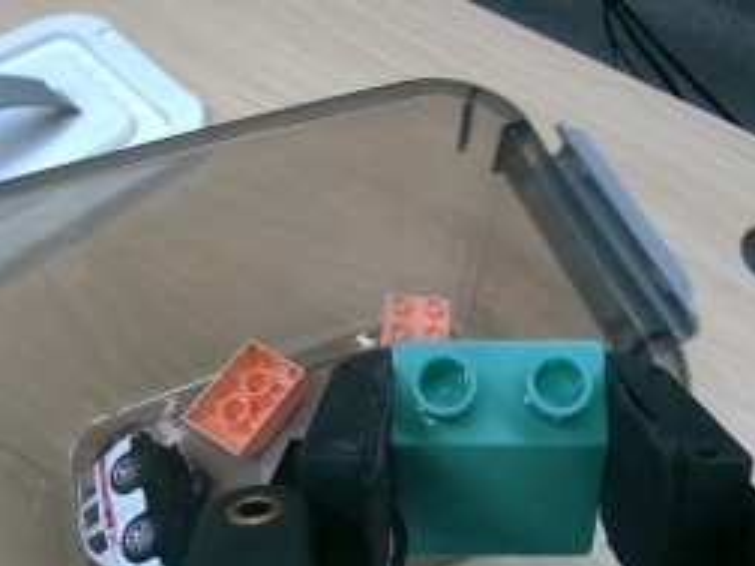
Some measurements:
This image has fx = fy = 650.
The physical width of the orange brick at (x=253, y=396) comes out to 0.047 meters.
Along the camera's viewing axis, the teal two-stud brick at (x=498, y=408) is 0.094 meters out.
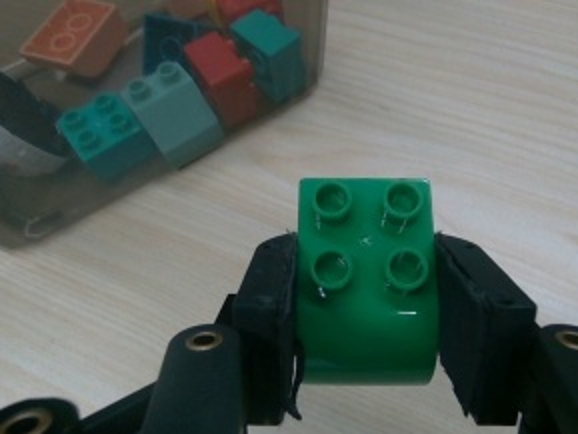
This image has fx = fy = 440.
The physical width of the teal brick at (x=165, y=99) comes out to 0.028 meters.
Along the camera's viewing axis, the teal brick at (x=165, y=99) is 0.183 meters out.
